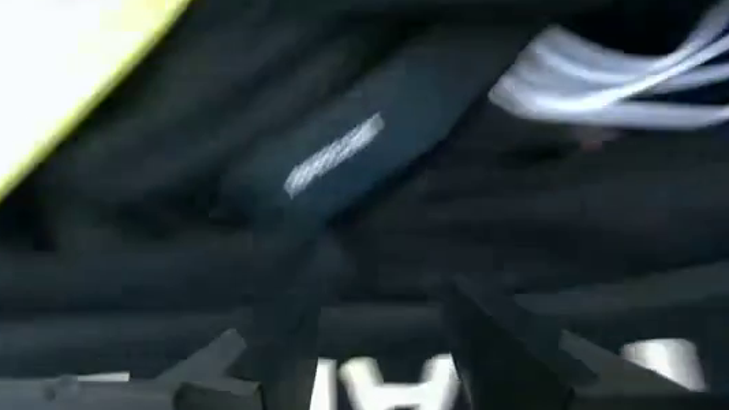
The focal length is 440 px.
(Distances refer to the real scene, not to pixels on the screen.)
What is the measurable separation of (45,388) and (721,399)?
0.056 meters

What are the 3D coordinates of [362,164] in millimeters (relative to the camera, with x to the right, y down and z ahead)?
(-1, -12, 134)

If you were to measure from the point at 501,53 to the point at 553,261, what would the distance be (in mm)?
68

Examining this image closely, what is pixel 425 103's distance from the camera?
13.5cm

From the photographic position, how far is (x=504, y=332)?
76 millimetres

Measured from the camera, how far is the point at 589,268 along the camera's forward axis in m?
0.147

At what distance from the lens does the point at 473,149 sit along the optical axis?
0.150m

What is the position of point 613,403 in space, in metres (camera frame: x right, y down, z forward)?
(0.029, 0.023, 0.052)

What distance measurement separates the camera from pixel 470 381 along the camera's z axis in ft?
0.296

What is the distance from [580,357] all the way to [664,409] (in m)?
0.021

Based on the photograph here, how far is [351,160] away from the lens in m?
0.133

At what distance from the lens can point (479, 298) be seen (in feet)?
0.295

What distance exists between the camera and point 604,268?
147mm

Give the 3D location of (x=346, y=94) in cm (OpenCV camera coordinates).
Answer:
(-0.6, -3.4, 13.7)

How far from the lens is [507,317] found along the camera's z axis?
80 millimetres
